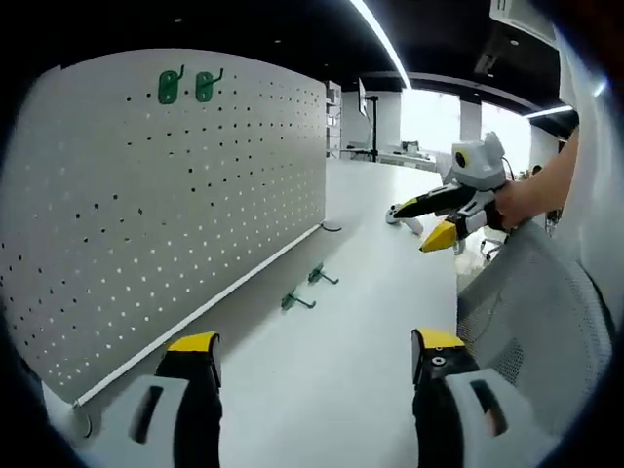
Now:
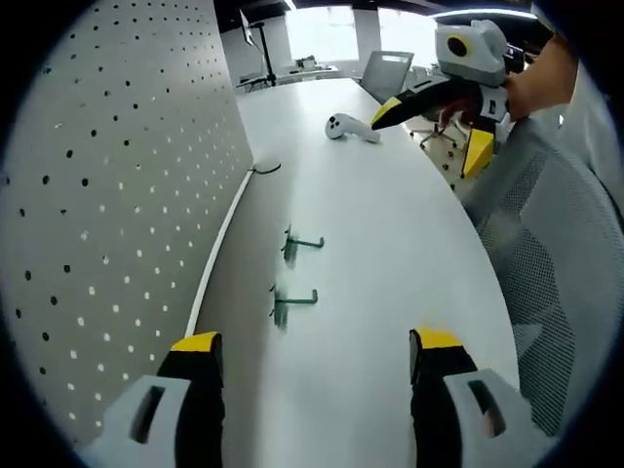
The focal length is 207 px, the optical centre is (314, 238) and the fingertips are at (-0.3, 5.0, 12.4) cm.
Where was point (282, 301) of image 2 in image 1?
[294, 298]
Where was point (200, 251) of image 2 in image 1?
[247, 263]
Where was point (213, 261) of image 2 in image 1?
[257, 271]
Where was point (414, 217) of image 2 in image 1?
[410, 291]
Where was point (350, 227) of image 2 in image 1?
[362, 280]
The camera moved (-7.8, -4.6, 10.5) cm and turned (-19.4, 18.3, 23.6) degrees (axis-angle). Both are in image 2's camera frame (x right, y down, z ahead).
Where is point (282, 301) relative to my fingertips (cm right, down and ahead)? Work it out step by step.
Match in image 1: (294, 298)
Lens distortion: small
Without the rotation = (294, 298) rotated by (19.4, -18.3, -23.6) degrees = (239, 246)
Parallax in y = 246 - 301 = -55 px
Pixels from centre = 246 - 238 = 8 px
Depth = (focal length * move down - pixels from centre * move ahead) / parallax = (207 * (-4.6) - 8 * 10.5) / (-55) = (-952.2 - 84) / (-55) = -1036.2 / (-55) = 18.8 cm
Right of the camera: about -3.1 cm
Down from the camera: about 6.0 cm
Offset = (right, down, depth) - fingertips = (-3.1, 6.0, 18.8) - (-0.3, 5.0, 12.4) = (-2.8, 1.0, 6.4) cm
Would the fingertips close on that exact spot? no
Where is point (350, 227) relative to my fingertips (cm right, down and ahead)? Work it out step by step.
Match in image 1: (362, 280)
Lens distortion: small
Without the rotation = (362, 280) rotated by (19.4, -18.3, -23.6) degrees = (294, 202)
Parallax in x = 294 - 350 = -56 px
Pixels from centre = 294 - 314 = -20 px
Depth = (focal length * move right - pixels from centre * move ahead) / parallax = (207 * (-7.8) - (-20) * 10.5) / (-56) = (-1614.6 - (-210)) / (-56) = -1404.6 / (-56) = 25.1 cm
Right of the camera = (x - centre x) * depth / focal length = (350 - 314) * 25.1 / 207 = 4.4 cm
Down from the camera = (y - centre y) * depth / focal length = (227 - 238) * 25.1 / 207 = -1.3 cm
Offset = (right, down, depth) - fingertips = (4.4, -1.3, 25.1) - (-0.3, 5.0, 12.4) = (4.7, -6.3, 12.7) cm
Would the fingertips close on that exact spot? no
